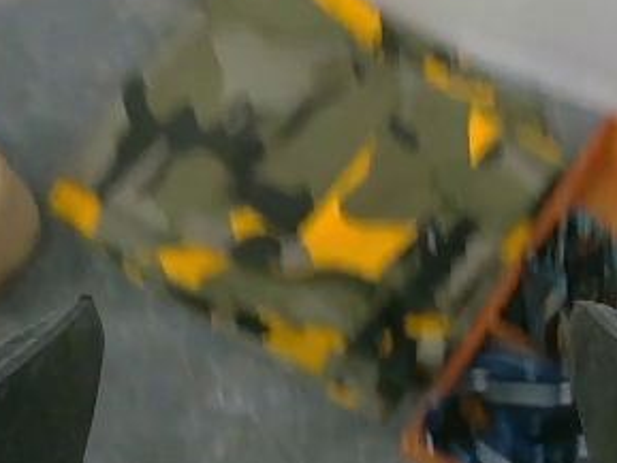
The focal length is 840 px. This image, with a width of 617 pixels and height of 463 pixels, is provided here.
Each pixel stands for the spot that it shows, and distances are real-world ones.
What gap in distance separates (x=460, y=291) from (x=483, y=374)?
2.03 inches

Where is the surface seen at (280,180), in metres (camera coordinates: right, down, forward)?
(-0.017, -0.033, 0.541)

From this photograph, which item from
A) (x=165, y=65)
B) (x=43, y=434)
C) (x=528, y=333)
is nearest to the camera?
(x=43, y=434)

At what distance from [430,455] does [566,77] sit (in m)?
0.302

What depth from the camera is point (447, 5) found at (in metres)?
0.598

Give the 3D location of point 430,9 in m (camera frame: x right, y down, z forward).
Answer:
(0.091, -0.165, 0.612)

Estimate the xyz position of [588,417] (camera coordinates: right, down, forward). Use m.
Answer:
(0.047, 0.031, 0.140)

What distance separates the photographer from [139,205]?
542 millimetres

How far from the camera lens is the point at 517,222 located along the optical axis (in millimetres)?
518

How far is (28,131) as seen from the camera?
1.998 feet

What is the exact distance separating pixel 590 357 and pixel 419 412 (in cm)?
34.7

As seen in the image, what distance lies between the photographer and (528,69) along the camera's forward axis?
2.014 feet

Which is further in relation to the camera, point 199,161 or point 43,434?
point 199,161

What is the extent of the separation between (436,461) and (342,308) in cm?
10.7

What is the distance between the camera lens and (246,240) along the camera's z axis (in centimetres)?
53.3

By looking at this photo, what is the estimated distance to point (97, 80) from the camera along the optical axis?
624mm

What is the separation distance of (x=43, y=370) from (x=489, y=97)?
19.66 inches

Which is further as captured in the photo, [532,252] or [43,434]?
[532,252]

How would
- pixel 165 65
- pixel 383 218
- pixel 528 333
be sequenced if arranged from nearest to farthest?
pixel 528 333 → pixel 383 218 → pixel 165 65

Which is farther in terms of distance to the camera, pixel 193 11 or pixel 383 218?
pixel 193 11

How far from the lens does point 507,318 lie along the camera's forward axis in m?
0.498

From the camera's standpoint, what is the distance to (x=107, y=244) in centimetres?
54.1

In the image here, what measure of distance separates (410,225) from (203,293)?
13.7cm
